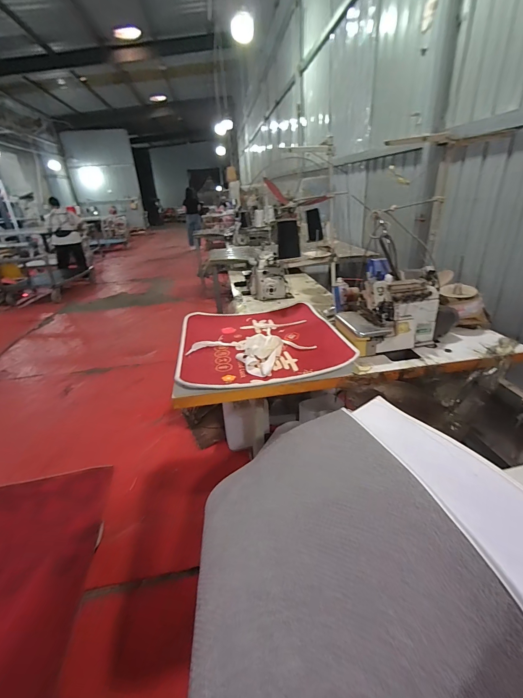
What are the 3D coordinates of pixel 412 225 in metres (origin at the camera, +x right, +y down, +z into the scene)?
(0.832, -0.677, 1.721)

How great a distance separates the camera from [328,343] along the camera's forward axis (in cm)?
109.2

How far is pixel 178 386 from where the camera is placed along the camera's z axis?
938 mm

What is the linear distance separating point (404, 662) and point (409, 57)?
2427 mm

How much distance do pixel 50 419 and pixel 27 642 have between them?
154.9cm

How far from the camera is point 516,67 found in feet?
3.702

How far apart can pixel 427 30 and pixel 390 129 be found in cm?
46.8

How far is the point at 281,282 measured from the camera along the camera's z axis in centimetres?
168.1

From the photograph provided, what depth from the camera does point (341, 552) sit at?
49.5 cm

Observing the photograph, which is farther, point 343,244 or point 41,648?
point 343,244

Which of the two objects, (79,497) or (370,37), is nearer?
(79,497)

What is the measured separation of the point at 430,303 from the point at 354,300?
27.3 cm

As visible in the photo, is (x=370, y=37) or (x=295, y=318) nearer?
(x=295, y=318)

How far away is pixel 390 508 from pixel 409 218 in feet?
5.487

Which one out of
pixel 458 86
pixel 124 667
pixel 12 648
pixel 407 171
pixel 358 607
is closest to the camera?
pixel 358 607

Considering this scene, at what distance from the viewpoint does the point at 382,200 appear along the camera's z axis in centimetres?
223.2

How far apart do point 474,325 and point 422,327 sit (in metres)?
0.272

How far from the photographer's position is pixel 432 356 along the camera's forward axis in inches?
41.71

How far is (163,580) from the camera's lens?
116.3 cm

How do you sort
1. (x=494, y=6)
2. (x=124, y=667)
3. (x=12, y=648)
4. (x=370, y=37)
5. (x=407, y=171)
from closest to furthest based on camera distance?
(x=12, y=648) < (x=124, y=667) < (x=494, y=6) < (x=407, y=171) < (x=370, y=37)

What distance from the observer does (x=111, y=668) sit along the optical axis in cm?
97.8

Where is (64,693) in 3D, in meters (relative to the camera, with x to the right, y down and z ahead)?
(-0.580, 1.016, 0.930)

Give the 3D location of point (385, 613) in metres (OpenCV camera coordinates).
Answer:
(0.166, 0.354, 0.422)
